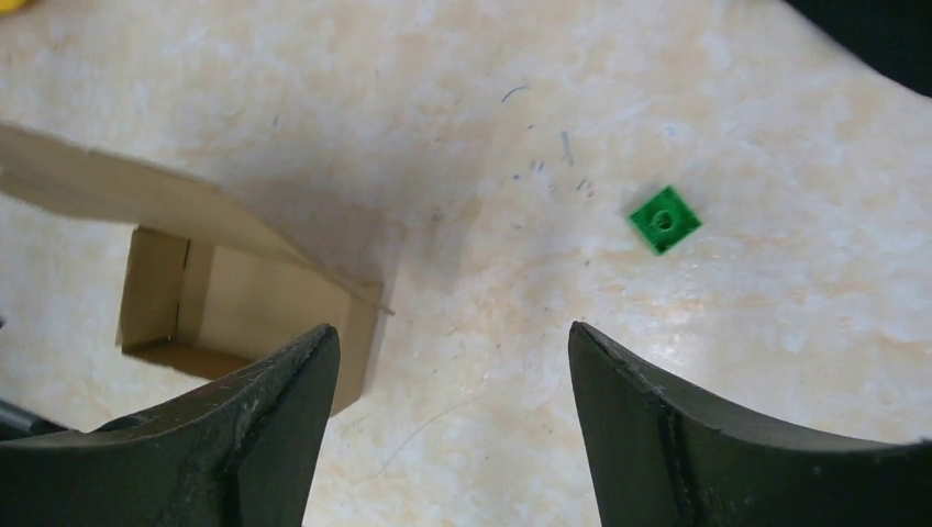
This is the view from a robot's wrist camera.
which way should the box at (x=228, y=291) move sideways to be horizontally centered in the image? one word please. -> right
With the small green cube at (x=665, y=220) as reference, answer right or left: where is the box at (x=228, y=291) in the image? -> left
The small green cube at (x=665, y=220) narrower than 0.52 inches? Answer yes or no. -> no
